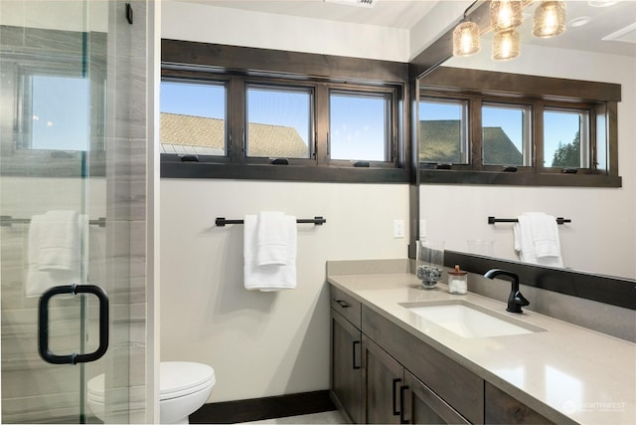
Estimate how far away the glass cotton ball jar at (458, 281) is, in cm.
177.4
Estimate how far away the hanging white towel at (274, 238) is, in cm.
210.4
